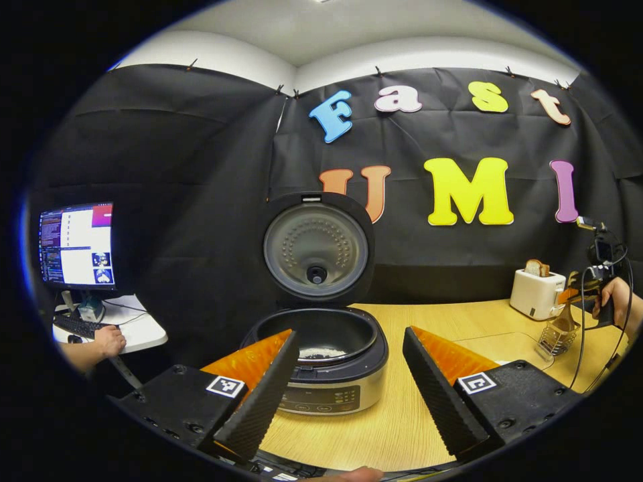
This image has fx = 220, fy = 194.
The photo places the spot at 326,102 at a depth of 890 mm.
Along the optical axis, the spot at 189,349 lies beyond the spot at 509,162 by 229 mm.
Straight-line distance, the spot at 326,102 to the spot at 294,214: 930 mm.
